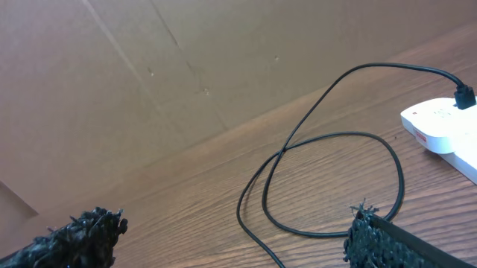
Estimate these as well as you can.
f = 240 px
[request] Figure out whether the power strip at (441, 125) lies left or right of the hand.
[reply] right
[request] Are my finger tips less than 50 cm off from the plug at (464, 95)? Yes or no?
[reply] yes
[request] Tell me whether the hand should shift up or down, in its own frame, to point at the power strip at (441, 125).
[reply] down
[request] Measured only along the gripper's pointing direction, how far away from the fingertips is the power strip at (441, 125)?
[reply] 6.3 in
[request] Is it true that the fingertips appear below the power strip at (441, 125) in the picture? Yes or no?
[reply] yes
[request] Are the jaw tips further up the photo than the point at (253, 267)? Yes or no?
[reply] yes
